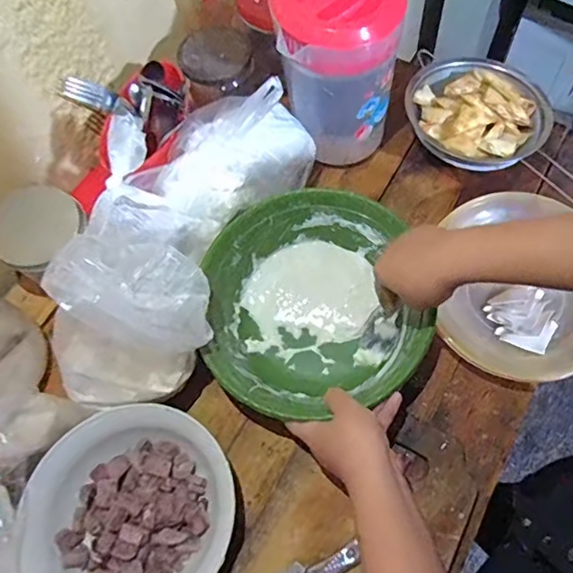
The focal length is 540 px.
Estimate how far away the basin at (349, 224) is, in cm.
57.7
